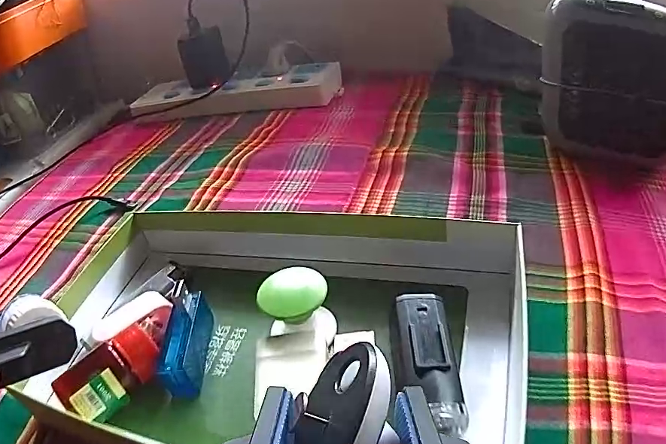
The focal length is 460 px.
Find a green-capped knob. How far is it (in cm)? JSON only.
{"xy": [290, 295], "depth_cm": 21.4}
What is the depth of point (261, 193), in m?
0.344
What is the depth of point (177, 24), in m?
0.535
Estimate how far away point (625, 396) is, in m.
0.182
